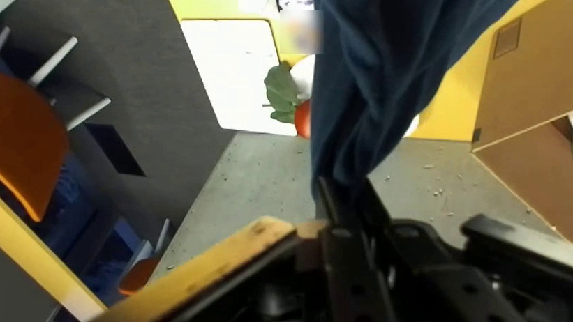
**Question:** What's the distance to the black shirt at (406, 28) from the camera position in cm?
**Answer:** 15.0 centimeters.

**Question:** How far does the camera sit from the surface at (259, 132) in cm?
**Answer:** 118.3 centimeters.

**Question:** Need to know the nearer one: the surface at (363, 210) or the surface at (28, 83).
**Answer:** The surface at (363, 210).

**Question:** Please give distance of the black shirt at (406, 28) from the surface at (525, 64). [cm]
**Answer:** 61.8 centimeters.

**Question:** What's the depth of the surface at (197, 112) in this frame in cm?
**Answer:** 241.1 centimeters.

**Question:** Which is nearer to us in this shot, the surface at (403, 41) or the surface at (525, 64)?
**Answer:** The surface at (403, 41).

